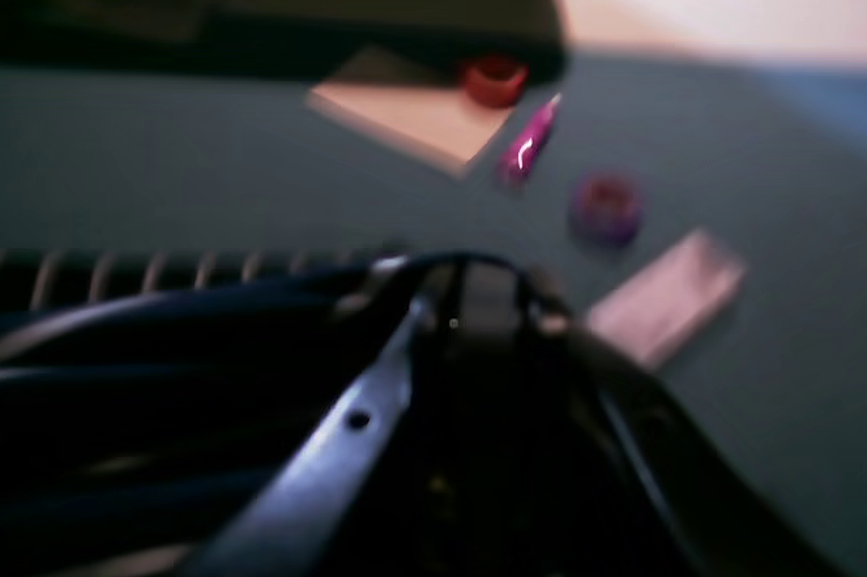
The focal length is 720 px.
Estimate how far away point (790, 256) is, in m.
0.49
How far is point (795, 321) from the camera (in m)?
0.46
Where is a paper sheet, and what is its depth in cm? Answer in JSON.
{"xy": [406, 105], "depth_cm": 52.1}
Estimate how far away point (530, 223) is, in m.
0.47
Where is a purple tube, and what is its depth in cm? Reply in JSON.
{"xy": [516, 161], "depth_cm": 49.9}
